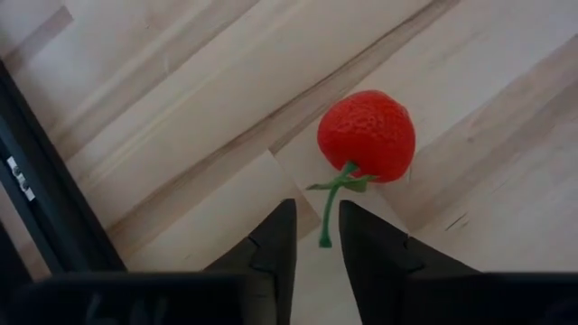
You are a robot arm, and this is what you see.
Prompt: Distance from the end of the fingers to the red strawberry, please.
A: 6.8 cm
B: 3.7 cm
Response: B

